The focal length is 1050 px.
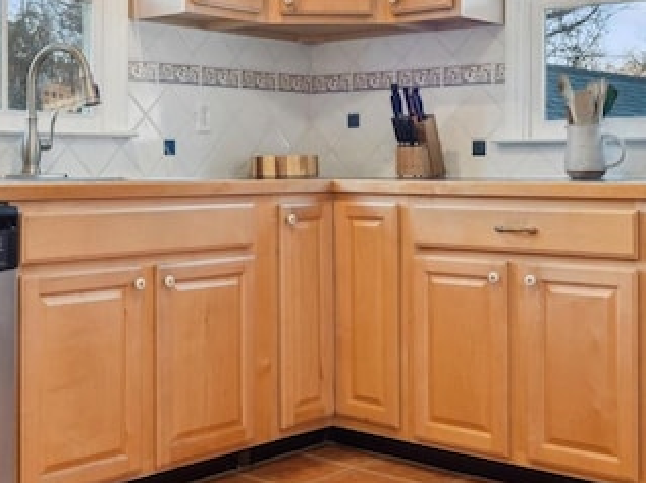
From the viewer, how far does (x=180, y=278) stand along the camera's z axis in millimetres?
2891

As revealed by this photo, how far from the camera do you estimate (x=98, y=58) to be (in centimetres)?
347

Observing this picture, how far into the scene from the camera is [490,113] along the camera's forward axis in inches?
149

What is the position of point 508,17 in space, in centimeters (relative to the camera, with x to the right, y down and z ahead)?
(65, -79, 372)

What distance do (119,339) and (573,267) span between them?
123cm

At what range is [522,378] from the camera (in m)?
3.04

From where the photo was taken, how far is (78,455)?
2.63 m

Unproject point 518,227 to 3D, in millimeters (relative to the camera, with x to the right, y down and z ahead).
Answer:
(543, -43, 3008)

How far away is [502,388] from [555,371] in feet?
0.56

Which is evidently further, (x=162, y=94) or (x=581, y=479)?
(x=162, y=94)

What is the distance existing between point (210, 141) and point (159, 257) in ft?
3.60

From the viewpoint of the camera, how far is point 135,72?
356cm

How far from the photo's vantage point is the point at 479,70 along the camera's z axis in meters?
3.79

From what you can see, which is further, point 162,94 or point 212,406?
point 162,94

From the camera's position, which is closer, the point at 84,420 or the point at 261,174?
the point at 84,420

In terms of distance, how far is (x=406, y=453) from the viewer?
3.39 m

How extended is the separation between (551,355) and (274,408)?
827 mm

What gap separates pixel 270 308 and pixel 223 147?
0.92 meters

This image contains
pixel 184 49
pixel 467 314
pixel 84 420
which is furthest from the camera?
pixel 184 49

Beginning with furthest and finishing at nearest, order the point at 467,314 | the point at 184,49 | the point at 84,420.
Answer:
1. the point at 184,49
2. the point at 467,314
3. the point at 84,420

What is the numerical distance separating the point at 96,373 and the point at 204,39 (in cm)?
157

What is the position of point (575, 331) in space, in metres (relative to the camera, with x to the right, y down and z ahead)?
(0.68, 0.24, 2.94)

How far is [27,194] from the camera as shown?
2475 millimetres
